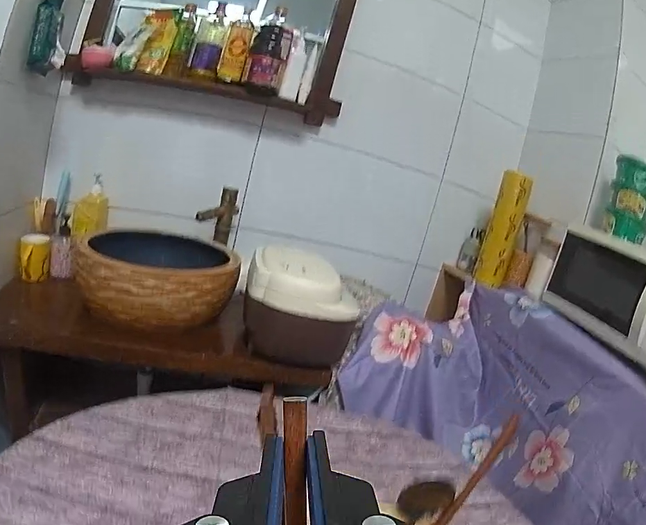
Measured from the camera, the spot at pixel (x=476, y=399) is 103 cm away.
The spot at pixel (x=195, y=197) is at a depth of 116 cm.
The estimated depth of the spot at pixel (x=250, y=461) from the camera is 52 cm.
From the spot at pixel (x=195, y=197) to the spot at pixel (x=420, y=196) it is 69 cm.
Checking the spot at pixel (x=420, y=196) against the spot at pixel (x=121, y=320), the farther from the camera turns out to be the spot at pixel (x=420, y=196).
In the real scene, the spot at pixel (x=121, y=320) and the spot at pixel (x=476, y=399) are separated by 88 cm, point to point.
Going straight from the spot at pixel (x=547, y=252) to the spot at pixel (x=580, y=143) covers 39 cm.
